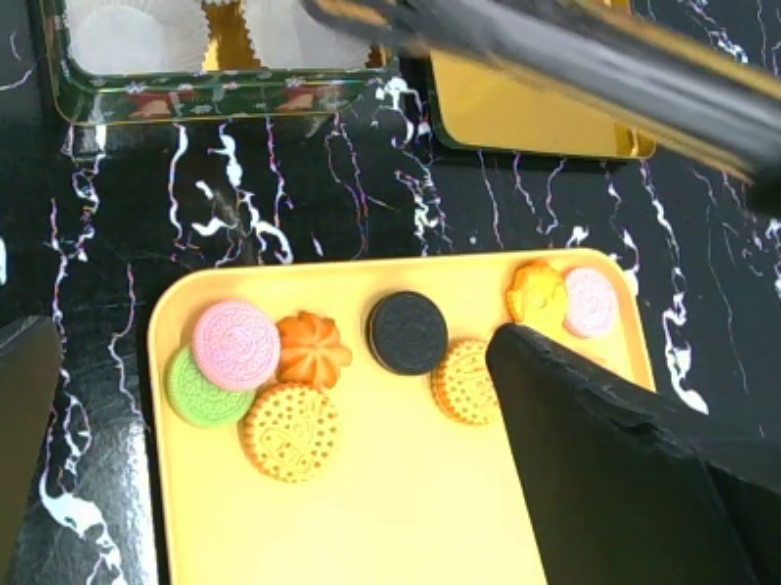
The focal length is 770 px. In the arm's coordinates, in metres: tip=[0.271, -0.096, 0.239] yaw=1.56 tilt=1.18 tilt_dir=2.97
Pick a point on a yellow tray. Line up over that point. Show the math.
Yellow tray: at (380, 582)
Spot straight below the gripper: (98, 413)
Error right in the image ≈ 0.145 m
Error up in the image ≈ -0.078 m
Image right, in the arm's axes = (cos(yaw), sin(yaw)) = (cos(1.56), sin(1.56)) = (0.011, 1.000)
Image up, in the arm's axes = (-sin(yaw), cos(yaw)) = (-1.000, 0.011)
Move = error right * image right + error up * image up = 0.145 * (0.011, 1.000) + (-0.078) * (-1.000, 0.011) = (0.080, 0.144) m
New position = tip + move = (0.271, -0.096) + (0.080, 0.144) = (0.351, 0.048) m
Distance to move = sqrt(0.080^2 + 0.144^2) = 0.165 m
Lined up before the move (within 0.02 m)? 0.165 >= 0.02, so no
